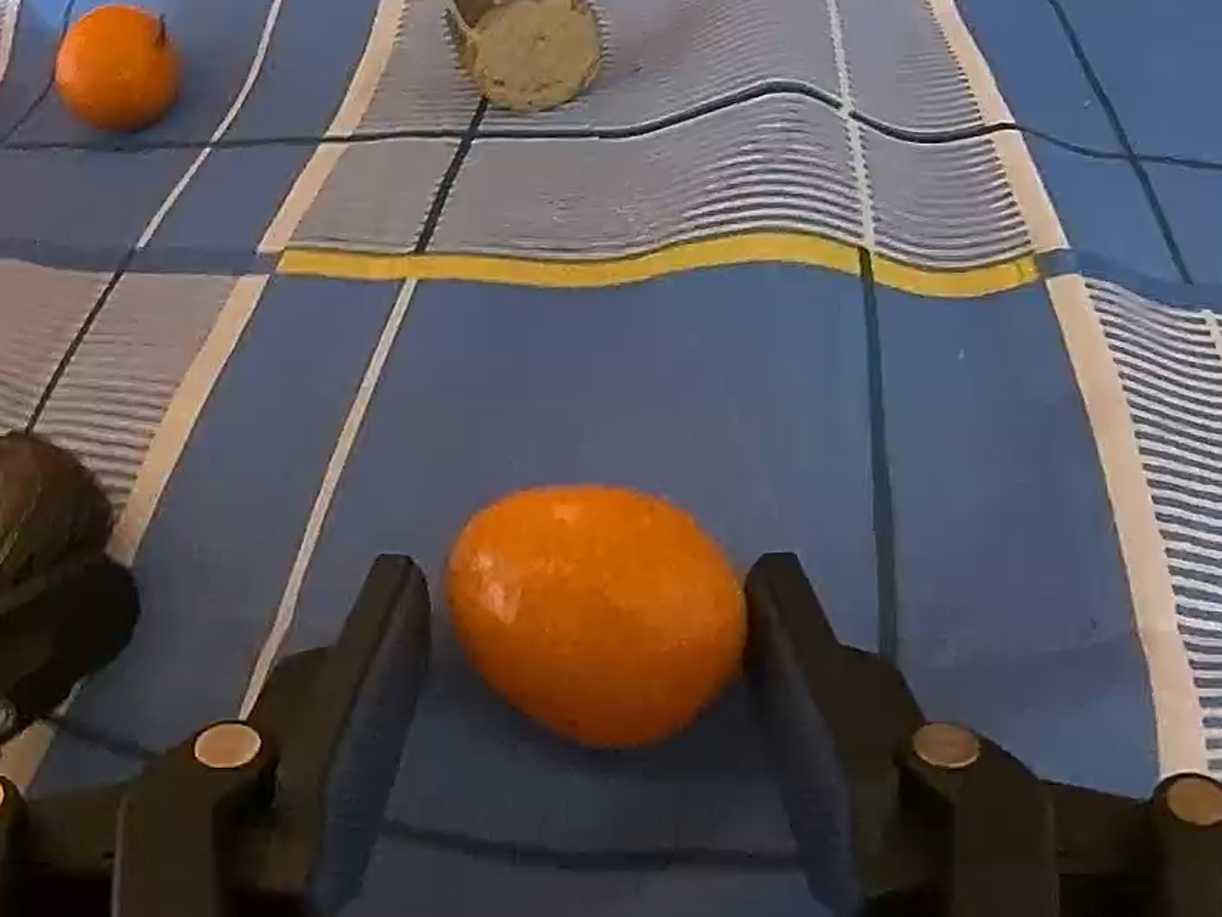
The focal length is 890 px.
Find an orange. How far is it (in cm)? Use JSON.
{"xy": [598, 610], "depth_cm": 9.5}
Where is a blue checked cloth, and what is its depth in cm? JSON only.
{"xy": [1204, 345], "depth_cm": 14.2}
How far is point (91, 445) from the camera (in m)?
0.157
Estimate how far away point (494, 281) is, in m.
0.174
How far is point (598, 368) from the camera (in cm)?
15.5
